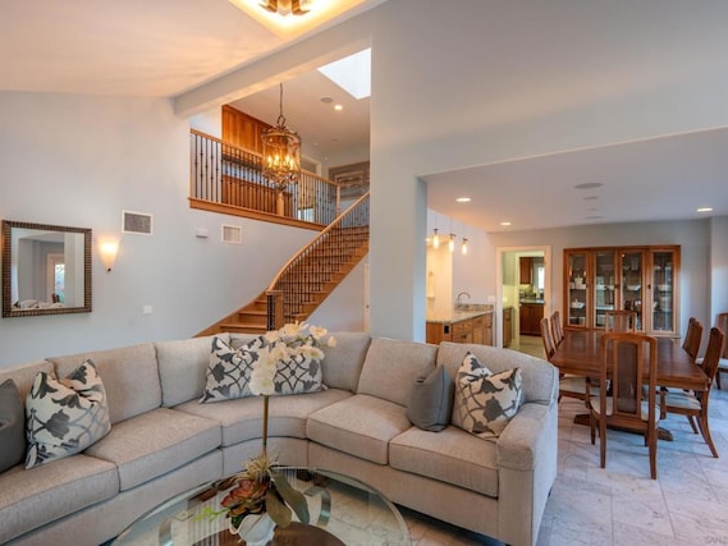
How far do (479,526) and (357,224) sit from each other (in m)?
6.45

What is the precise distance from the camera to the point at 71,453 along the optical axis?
1.99 meters

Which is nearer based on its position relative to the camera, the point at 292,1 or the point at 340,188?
the point at 292,1

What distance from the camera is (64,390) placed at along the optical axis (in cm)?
205

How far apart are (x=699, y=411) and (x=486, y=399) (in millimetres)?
2096

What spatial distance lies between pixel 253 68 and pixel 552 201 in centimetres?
372

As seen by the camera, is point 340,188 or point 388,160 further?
point 340,188

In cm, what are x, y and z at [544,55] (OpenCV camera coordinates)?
(131, -158, 275)

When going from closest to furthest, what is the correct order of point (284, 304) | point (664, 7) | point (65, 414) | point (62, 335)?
point (65, 414), point (664, 7), point (62, 335), point (284, 304)

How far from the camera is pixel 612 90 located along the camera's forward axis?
2.52 metres

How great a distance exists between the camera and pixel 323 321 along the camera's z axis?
6.36m

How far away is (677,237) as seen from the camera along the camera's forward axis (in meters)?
5.55

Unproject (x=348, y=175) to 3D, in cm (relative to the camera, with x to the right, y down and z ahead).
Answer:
(-40, -253, 981)

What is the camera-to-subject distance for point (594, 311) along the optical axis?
598cm

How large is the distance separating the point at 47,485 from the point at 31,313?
2794mm

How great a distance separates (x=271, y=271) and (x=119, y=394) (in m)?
4.36

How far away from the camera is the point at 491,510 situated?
1.97 metres

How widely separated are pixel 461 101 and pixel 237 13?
2071 millimetres

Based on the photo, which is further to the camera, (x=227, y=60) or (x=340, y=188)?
(x=340, y=188)

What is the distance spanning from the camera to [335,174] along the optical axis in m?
10.1

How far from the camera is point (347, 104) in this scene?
7.10 metres

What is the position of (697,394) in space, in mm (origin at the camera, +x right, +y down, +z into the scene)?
(3067, 1116, 3489)

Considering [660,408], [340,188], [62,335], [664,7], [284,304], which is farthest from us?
[340,188]
